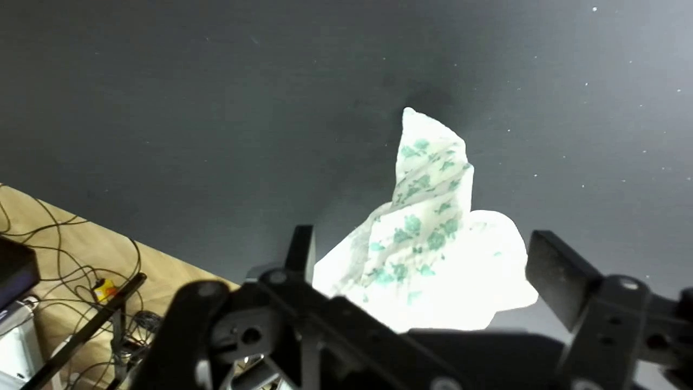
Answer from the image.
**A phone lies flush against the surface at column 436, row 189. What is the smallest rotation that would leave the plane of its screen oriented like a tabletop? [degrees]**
84

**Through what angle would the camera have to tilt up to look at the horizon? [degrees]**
56

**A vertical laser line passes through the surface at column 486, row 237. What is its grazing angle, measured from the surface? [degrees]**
24

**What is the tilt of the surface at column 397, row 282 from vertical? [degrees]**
34

